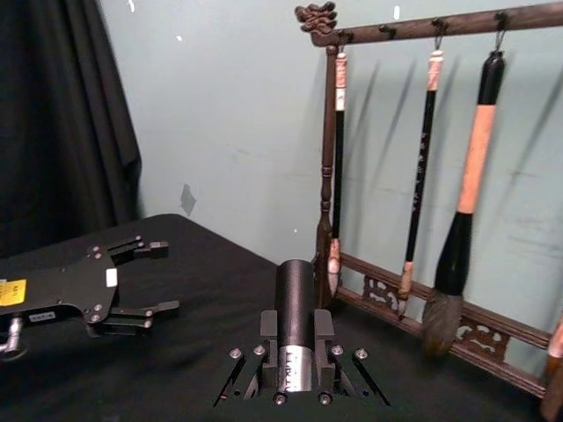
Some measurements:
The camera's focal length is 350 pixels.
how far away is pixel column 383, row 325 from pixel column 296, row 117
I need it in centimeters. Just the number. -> 29.9
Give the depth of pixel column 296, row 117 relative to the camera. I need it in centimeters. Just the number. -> 47.9
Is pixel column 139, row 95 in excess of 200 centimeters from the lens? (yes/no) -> No
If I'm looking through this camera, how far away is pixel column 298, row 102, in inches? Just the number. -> 18.5
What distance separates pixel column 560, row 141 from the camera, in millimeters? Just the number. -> 271
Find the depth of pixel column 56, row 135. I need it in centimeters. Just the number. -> 82.5
